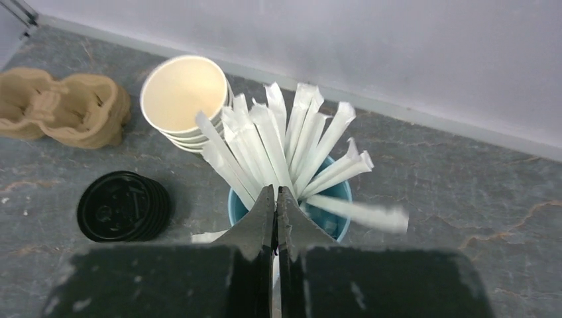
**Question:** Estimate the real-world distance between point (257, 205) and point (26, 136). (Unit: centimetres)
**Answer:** 48.0

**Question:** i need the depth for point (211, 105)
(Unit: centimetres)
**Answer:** 27.8

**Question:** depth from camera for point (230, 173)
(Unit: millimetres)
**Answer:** 213

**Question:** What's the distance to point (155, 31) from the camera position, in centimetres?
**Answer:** 50.9

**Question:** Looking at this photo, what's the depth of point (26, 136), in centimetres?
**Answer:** 41.9

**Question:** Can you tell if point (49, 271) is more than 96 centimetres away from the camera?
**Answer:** nope

